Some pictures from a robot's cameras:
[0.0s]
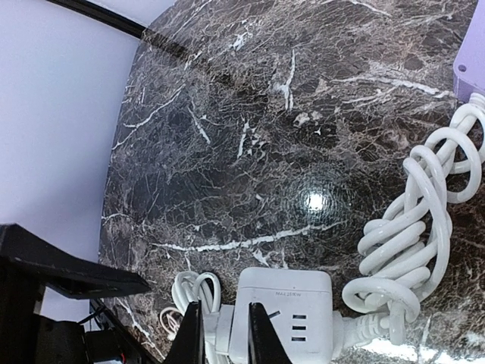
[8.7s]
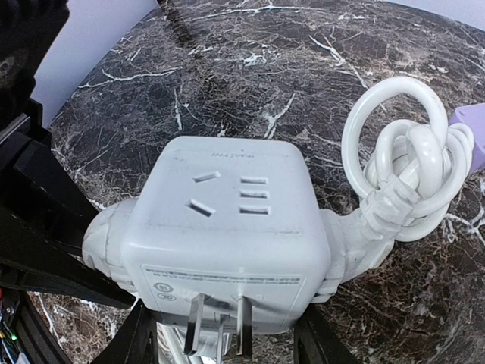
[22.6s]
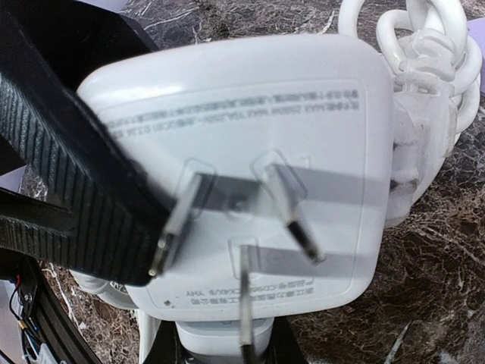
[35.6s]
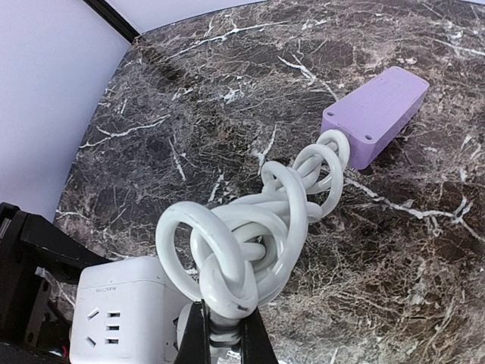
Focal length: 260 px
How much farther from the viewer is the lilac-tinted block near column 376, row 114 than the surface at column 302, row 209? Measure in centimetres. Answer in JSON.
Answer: {"estimate_cm": 8.7}
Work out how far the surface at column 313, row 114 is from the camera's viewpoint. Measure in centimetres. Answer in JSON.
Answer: {"estimate_cm": 30.2}
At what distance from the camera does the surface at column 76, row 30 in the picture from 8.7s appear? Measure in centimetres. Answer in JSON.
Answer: {"estimate_cm": 45.5}
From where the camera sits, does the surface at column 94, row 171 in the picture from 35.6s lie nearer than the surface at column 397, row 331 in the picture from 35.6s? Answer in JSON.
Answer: {"estimate": false}
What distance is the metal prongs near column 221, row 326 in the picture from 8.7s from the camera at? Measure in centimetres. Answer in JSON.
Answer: {"estimate_cm": 7.6}
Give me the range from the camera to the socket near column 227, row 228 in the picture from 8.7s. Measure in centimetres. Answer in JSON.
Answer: {"estimate_cm": 6.3}
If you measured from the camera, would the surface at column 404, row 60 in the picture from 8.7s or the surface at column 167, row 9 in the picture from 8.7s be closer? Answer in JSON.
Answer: {"estimate": "surface at column 404, row 60 in the picture from 8.7s"}
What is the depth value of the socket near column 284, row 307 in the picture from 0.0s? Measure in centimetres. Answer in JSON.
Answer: {"estimate_cm": 12.8}
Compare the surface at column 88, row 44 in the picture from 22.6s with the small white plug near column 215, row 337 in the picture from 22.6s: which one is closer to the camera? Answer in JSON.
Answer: {"estimate": "small white plug near column 215, row 337 in the picture from 22.6s"}
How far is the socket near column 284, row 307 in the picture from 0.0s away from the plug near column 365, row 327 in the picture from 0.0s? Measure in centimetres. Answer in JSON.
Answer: {"estimate_cm": 5.2}
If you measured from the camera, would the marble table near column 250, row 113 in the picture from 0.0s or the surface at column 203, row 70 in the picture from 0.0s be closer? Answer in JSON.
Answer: {"estimate": "marble table near column 250, row 113 in the picture from 0.0s"}
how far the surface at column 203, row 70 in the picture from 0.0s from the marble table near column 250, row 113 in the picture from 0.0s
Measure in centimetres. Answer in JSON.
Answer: {"estimate_cm": 13.2}
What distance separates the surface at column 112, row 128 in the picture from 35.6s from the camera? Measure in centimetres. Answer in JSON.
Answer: {"estimate_cm": 49.2}
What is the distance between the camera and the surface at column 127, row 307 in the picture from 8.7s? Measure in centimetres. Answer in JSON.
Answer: {"estimate_cm": 10.2}
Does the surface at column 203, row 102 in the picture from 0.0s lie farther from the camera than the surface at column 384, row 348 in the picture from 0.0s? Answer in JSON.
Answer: {"estimate": true}
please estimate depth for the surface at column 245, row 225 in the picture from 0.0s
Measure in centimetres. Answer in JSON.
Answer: {"estimate_cm": 25.0}
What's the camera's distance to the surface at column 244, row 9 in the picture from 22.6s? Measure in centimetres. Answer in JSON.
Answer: {"estimate_cm": 25.8}
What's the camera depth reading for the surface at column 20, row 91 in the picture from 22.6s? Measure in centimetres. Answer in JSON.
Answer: {"estimate_cm": 2.8}
